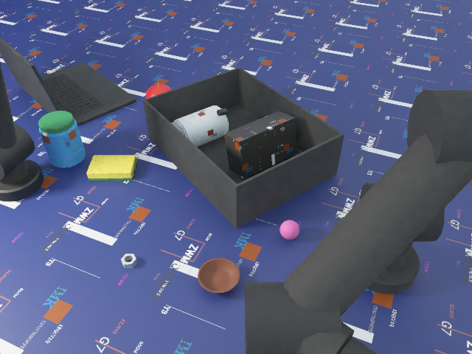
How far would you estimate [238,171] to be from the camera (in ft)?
3.369

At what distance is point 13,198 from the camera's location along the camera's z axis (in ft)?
3.199

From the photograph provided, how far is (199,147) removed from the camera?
1.132m

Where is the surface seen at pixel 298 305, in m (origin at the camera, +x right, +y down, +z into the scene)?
(0.073, 0.152, 0.511)

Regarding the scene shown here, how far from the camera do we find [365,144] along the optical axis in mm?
1146

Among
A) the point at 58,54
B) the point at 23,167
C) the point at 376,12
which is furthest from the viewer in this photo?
the point at 376,12

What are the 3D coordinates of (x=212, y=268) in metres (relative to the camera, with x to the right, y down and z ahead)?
(-0.046, 0.175, 0.835)

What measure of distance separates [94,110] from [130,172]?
12.97 inches

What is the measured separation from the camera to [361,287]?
0.512m

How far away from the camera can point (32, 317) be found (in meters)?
0.765

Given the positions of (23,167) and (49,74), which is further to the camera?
(49,74)

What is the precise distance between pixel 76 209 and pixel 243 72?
57.3 cm

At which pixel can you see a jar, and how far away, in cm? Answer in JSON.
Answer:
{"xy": [62, 139], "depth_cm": 101.4}

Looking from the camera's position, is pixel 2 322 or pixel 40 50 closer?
pixel 2 322

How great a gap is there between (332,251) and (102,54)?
4.278ft

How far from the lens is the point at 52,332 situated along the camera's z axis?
2.438ft

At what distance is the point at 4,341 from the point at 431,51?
5.116 feet

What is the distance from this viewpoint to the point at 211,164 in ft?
2.942

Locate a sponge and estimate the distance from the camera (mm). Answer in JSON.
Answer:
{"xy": [112, 167], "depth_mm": 1035}
